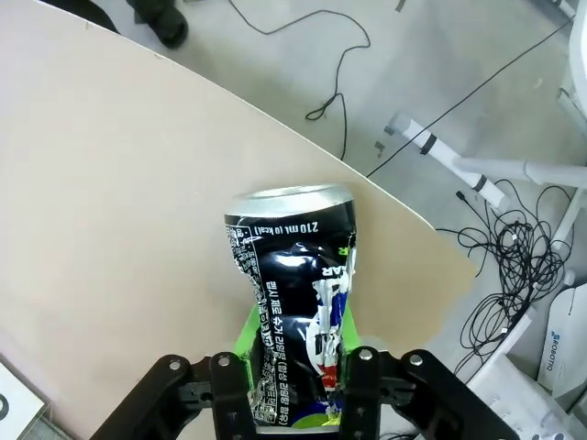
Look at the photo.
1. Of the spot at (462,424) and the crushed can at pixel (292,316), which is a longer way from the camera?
the crushed can at pixel (292,316)
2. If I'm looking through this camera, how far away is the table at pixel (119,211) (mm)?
about 166 millimetres
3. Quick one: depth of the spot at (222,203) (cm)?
about 16.2 centimetres
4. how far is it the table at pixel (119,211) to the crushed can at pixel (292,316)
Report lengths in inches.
about 4.6 inches
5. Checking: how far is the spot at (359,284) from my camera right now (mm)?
about 169 millimetres
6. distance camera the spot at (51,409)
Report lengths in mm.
about 203 millimetres
